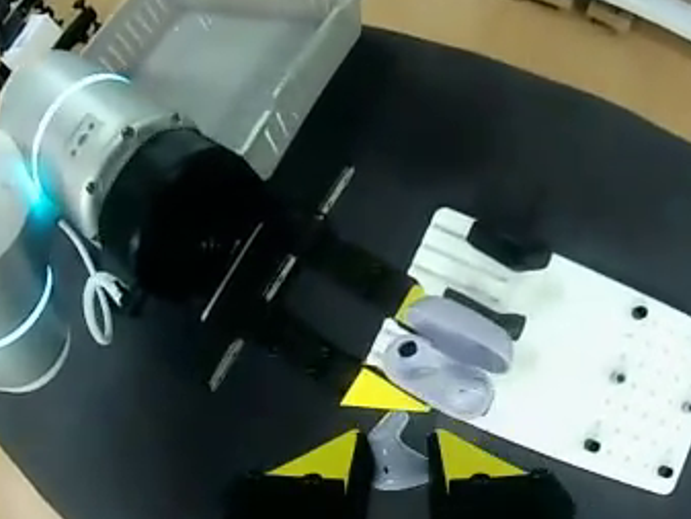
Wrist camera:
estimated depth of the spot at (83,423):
0.384 m.
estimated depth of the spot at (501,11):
1.361 m.
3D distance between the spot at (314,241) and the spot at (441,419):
0.197 m.
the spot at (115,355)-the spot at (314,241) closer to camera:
The spot at (314,241).
